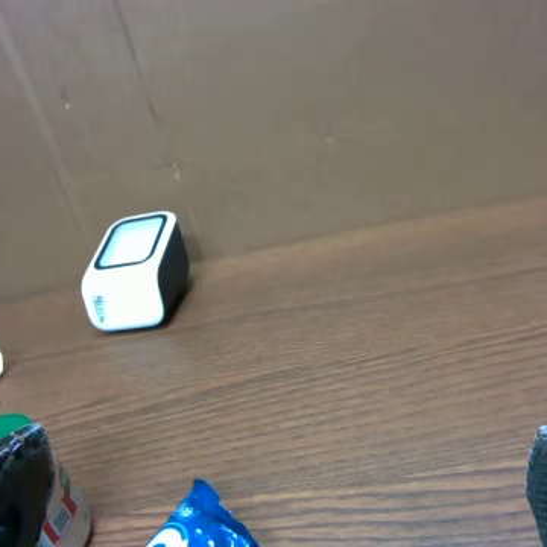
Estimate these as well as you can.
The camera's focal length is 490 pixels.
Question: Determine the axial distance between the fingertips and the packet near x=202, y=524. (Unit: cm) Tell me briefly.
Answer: Looks like 10.4 centimeters.

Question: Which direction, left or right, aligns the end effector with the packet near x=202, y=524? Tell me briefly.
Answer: My answer: left.

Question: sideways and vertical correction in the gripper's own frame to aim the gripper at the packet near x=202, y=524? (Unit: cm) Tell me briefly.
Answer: The gripper should go 4.4 centimeters left and 15.3 centimeters down.

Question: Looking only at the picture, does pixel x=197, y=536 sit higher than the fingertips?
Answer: No.

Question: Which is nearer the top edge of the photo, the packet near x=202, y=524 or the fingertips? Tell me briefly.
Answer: The fingertips are nearer the top of the photo than the packet near x=202, y=524.

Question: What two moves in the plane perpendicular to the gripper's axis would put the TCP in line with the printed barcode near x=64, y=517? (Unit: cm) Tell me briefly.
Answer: Move 13.1 centimeters left and 17.7 centimeters down.

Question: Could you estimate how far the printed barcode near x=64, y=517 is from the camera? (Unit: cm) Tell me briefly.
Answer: It's roughly 28.5 centimeters from the lens.

